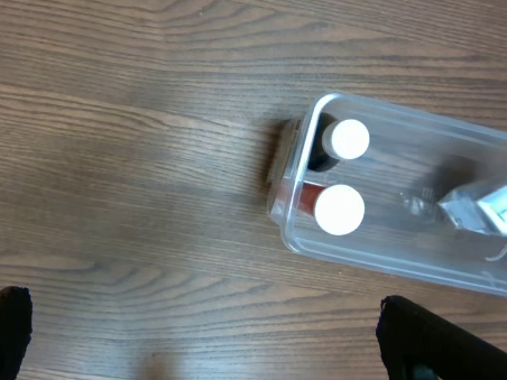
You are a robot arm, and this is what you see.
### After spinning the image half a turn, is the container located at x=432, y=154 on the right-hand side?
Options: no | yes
no

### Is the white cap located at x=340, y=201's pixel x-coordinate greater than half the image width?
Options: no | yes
yes

